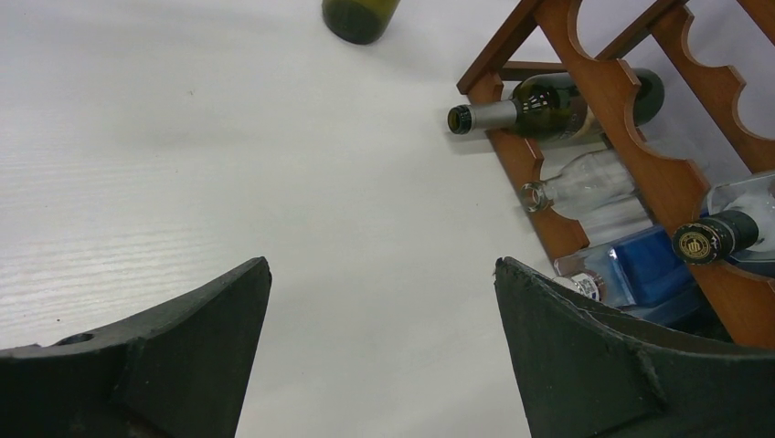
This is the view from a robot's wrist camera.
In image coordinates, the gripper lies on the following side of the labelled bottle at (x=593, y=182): left.
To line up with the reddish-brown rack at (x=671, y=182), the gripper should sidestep right.
